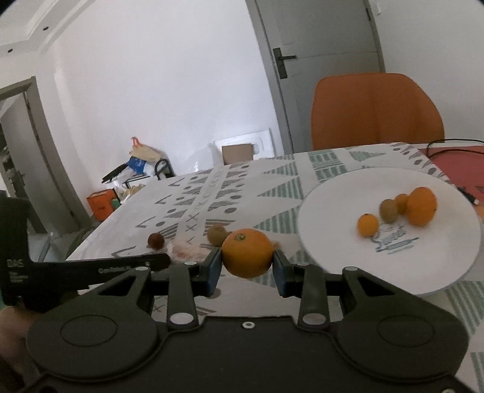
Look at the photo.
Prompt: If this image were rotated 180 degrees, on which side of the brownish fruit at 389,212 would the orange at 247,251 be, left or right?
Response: right

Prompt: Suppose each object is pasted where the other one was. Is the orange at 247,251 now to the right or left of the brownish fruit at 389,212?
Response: right

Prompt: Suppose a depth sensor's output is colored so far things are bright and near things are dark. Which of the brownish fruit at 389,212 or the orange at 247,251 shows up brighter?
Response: the brownish fruit

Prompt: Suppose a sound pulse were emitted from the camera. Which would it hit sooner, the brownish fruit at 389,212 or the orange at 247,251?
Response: the orange

